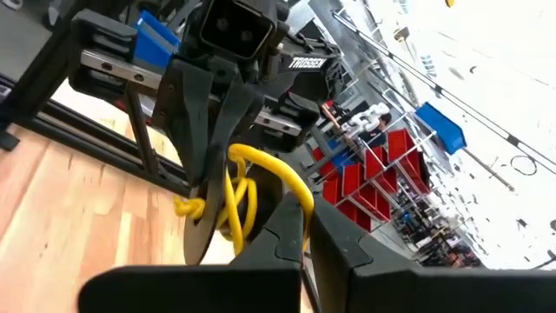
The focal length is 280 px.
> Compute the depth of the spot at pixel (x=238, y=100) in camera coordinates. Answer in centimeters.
20.0 cm
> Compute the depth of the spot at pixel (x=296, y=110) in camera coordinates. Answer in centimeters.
25.0 cm
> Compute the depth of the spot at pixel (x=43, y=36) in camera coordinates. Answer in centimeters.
180.6 cm
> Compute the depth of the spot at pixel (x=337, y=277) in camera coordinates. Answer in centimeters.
6.8 cm
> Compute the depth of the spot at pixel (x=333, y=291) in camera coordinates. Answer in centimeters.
7.1 cm
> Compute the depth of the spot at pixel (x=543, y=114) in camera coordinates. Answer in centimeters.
355.5 cm
